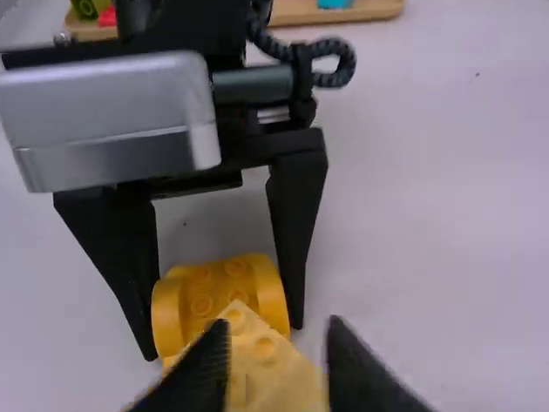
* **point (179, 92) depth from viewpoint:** 7.0 cm.
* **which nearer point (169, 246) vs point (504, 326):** Point (504, 326).
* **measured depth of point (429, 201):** 21.2 cm.
